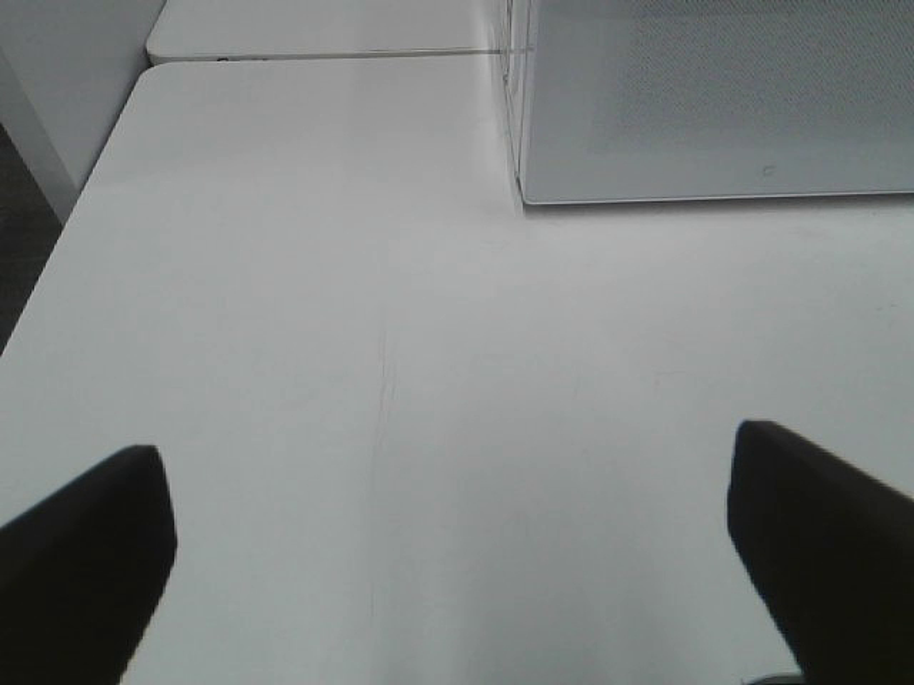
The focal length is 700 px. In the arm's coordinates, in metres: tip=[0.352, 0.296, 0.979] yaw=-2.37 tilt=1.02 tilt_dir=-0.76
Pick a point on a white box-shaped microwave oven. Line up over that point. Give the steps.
White box-shaped microwave oven: at (643, 99)
Where the gripper would land: below the image
Error right in the image ≈ 0.114 m
Error up in the image ≈ 0.340 m
Image right, in the arm's axes = (cos(yaw), sin(yaw)) = (cos(-2.37), sin(-2.37)) = (-0.717, -0.697)
Image up, in the arm's axes = (-sin(yaw), cos(yaw)) = (0.697, -0.717)
Move = error right × image right + error up × image up = 0.114 × (-0.717, -0.697) + 0.340 × (0.697, -0.717) = (0.155, -0.323) m
Target = tip + move = (0.352, 0.296) + (0.155, -0.323) = (0.507, -0.027) m
Length of the move = √(0.155² + (-0.323)²) = 0.358 m
Lined up before the move (within 0.02 m)? 0.358 ≥ 0.02, so no
